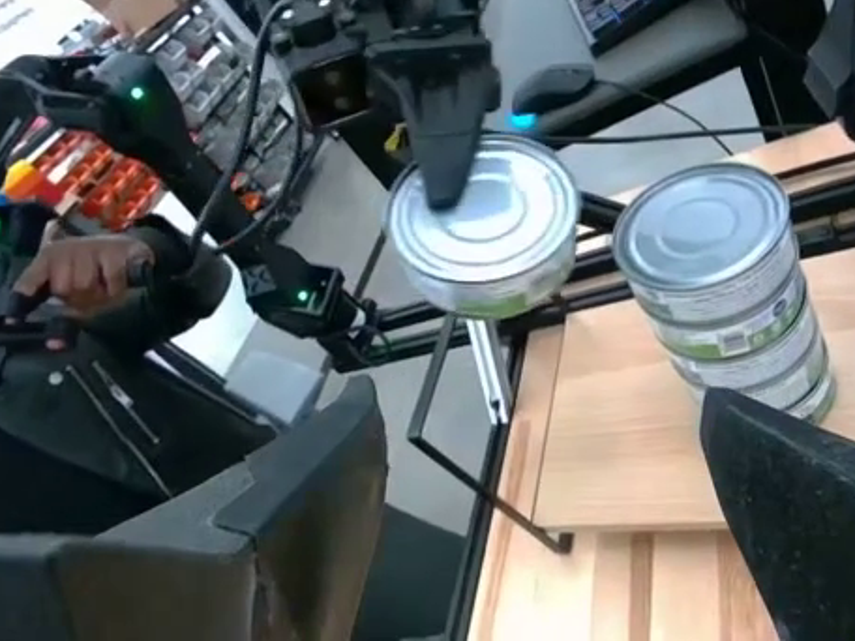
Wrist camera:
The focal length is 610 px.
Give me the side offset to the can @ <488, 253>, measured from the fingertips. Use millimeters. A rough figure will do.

left by 13

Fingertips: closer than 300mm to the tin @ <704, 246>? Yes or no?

yes

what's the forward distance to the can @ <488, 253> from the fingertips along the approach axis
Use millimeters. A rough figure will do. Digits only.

156

